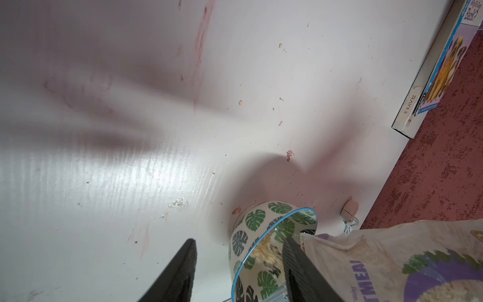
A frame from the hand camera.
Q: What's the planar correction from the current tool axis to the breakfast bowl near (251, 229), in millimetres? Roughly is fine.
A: 11 mm right, 46 mm down.
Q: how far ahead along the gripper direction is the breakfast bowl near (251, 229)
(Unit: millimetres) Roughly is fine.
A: 48 mm.
